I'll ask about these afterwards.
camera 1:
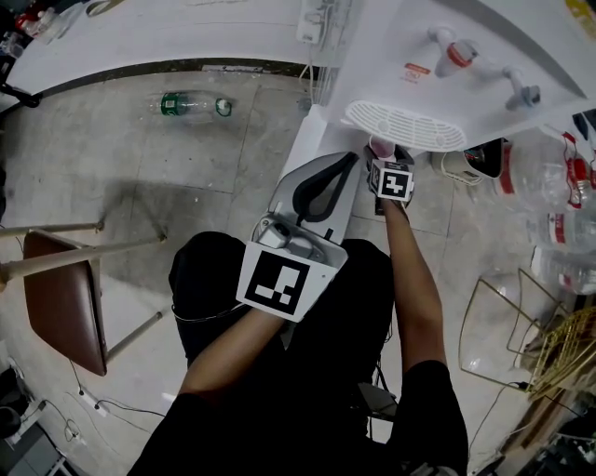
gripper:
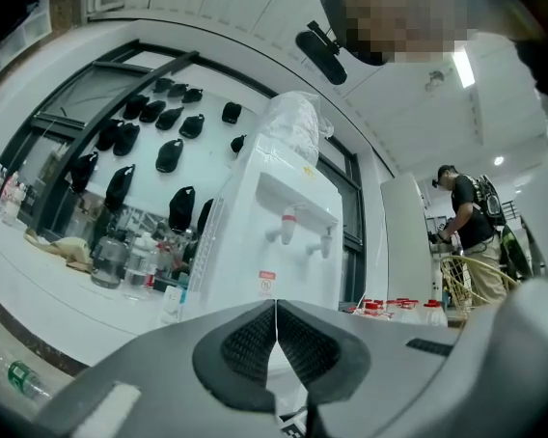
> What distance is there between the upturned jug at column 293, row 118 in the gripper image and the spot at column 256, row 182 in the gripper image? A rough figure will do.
Approximately 36 cm
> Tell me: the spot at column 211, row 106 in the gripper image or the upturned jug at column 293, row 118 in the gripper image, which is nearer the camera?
The upturned jug at column 293, row 118 in the gripper image
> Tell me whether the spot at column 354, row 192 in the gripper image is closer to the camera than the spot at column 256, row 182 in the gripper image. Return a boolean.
False
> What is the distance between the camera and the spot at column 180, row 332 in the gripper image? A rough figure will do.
Approximately 6 cm
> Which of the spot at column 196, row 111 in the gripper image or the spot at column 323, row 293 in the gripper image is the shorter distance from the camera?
The spot at column 323, row 293 in the gripper image
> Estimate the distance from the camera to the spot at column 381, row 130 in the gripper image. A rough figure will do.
Approximately 185 cm
